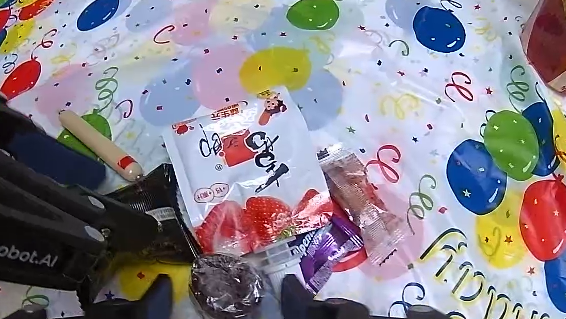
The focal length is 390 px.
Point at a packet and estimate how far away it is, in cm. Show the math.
Location: (251, 180)
Edges: (225, 108), (272, 243)
Size in the image = sqrt((272 - 225)^2 + (243 - 108)^2) = 143 px
True size: about 7.1 cm
Depth = focal length * true size / size in the image = 390 * 7.1 / 143 = 19.4 cm
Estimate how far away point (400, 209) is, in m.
0.19
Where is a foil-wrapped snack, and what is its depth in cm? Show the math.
Location: (229, 290)
Edges: (190, 284), (261, 301)
Size in the image = sqrt((261 - 190)^2 + (301 - 284)^2) = 73 px
True size: about 3.2 cm
Depth = focal length * true size / size in the image = 390 * 3.2 / 73 = 17.1 cm
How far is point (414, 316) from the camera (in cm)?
8.3
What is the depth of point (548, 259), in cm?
16.3
